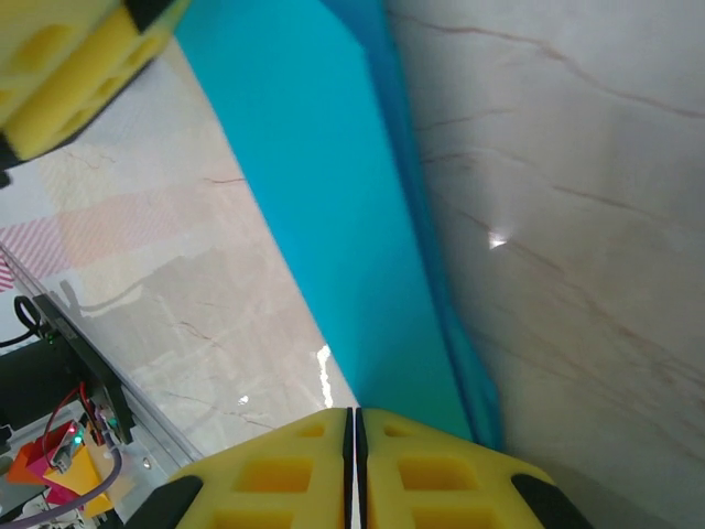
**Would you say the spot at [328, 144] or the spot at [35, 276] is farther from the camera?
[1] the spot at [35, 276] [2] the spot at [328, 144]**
1

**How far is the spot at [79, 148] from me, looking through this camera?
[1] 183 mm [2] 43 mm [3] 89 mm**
1

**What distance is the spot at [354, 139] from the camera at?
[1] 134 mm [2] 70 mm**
2

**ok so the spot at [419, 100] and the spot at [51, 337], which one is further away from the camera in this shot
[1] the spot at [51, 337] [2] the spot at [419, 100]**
1

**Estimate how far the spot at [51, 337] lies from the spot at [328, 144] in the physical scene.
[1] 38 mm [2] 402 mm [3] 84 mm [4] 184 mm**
2

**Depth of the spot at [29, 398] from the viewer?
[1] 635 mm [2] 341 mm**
2

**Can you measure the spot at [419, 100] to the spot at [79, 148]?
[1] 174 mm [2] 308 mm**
1

